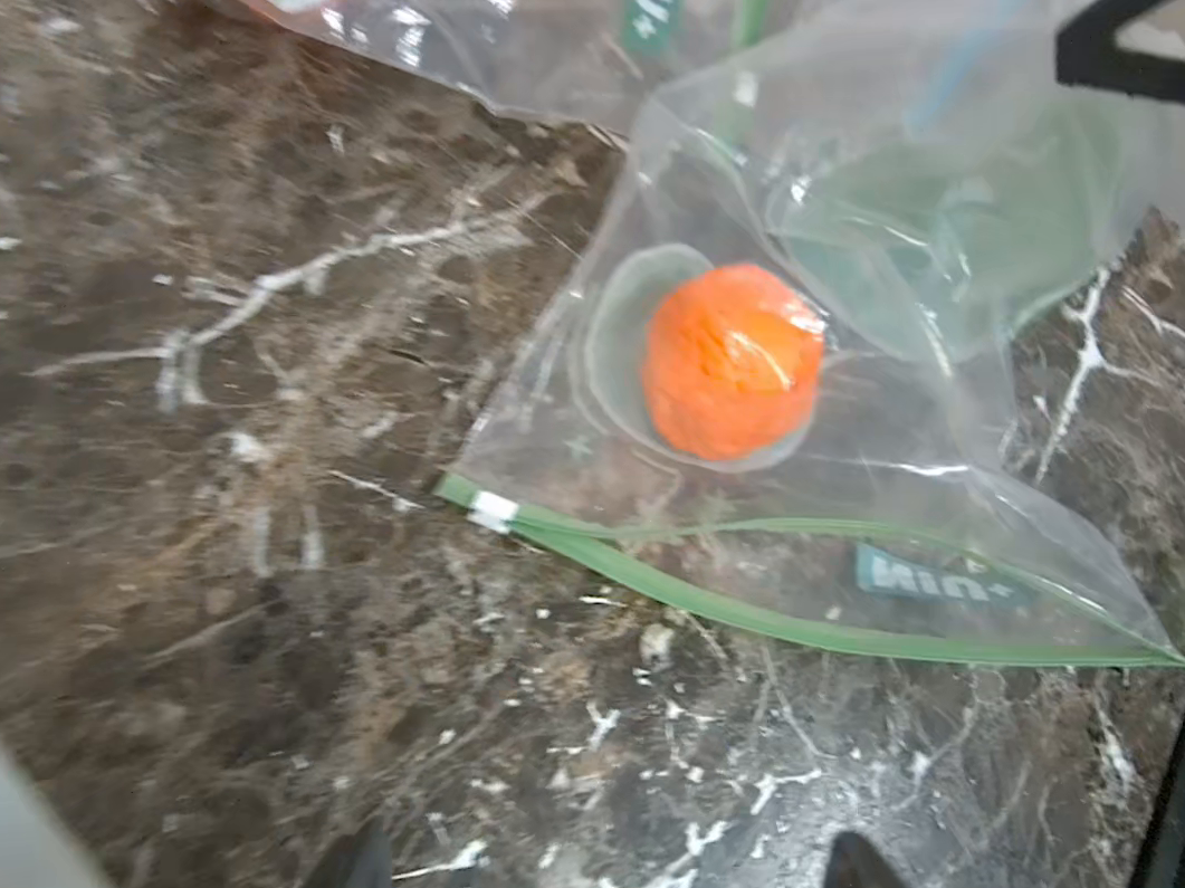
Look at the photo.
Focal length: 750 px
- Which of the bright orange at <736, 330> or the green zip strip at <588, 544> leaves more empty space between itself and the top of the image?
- the green zip strip
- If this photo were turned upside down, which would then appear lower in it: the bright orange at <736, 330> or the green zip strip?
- the bright orange
